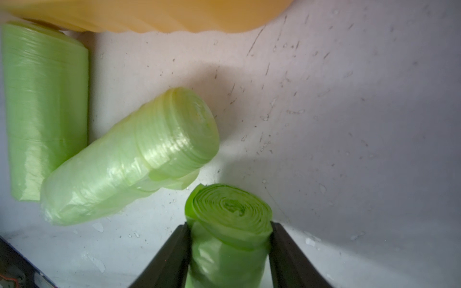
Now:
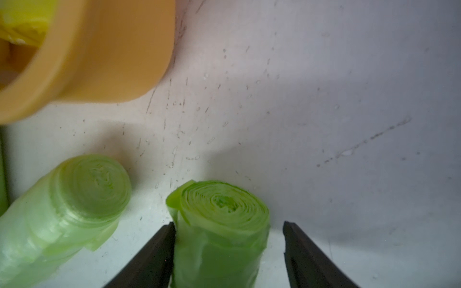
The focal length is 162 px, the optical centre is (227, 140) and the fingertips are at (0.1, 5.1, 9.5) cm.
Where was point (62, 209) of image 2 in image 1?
[176, 133]
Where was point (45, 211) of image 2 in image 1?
[159, 131]
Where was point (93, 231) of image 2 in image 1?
[191, 165]
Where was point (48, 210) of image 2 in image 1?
[162, 131]
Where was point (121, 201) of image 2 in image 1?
[216, 144]
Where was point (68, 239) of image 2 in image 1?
[169, 169]
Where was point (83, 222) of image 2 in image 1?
[191, 151]
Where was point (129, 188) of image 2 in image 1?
[218, 135]
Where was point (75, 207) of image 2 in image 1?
[188, 134]
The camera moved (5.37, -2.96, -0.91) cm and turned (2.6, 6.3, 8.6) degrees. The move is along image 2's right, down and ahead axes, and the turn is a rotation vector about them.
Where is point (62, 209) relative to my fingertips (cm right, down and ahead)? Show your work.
Same point in image 1: (176, 133)
Lens distortion: small
Corrected for the turn = (176, 133) rotated by (-2.6, -6.3, -8.6) degrees = (156, 150)
Parallax in x = 156 - 62 = 94 px
Pixels from centre = 156 - 227 = -71 px
Depth = (focal length * move right - pixels from centre * move ahead) / parallax = (162 * 5.37 - (-71) * (-0.91)) / 94 = (869.94 - 64.61) / 94 = 805.33 / 94 = 8.6 cm
Right of the camera: about -8.8 cm
Down from the camera: about 3.4 cm
From the fingertips = (right, down, depth) - fingertips = (-8.8, 3.4, 8.6) - (0.1, 5.1, 9.5) = (-8.9, -1.7, -0.9) cm
Would the fingertips close on that exact spot? no
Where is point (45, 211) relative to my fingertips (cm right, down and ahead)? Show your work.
Same point in image 1: (159, 131)
Lens distortion: small
Corrected for the turn = (159, 131) rotated by (-2.6, -6.3, -8.6) degrees = (137, 150)
Parallax in x = 137 - 45 = 92 px
Pixels from centre = 137 - 227 = -90 px
Depth = (focal length * move right - pixels from centre * move ahead) / parallax = (162 * 5.37 - (-90) * (-0.91)) / 92 = (869.94 - 81.9) / 92 = 788.04 / 92 = 8.6 cm
Right of the camera: about -9.7 cm
Down from the camera: about 3.5 cm
From the fingertips = (right, down, depth) - fingertips = (-9.7, 3.5, 8.6) - (0.1, 5.1, 9.5) = (-9.8, -1.6, -0.9) cm
Would the fingertips close on that exact spot? no
